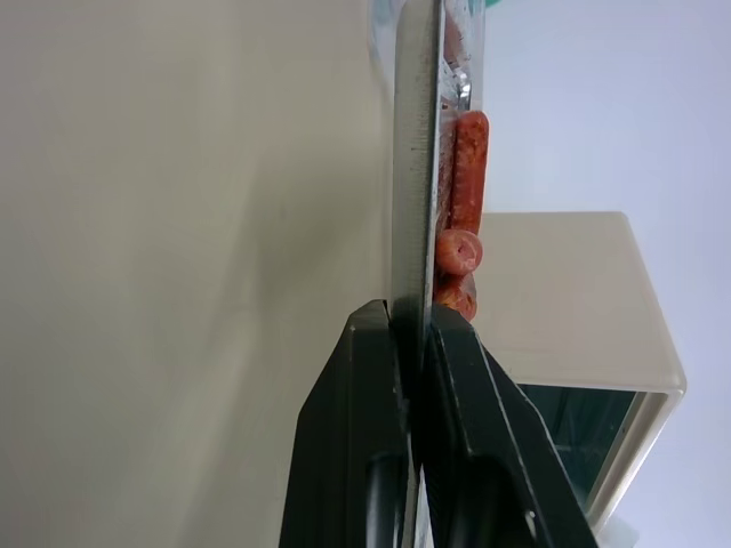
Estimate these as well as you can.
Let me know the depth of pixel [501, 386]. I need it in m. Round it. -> roughly 0.07 metres
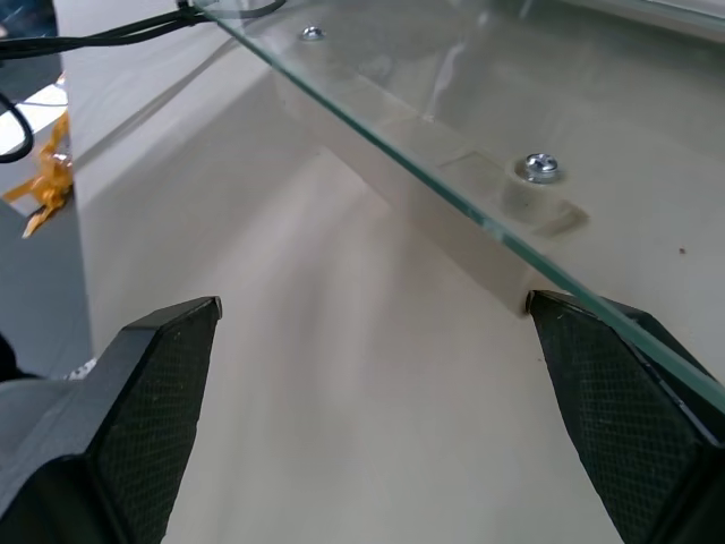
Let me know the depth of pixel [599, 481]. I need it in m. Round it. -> roughly 0.07 metres
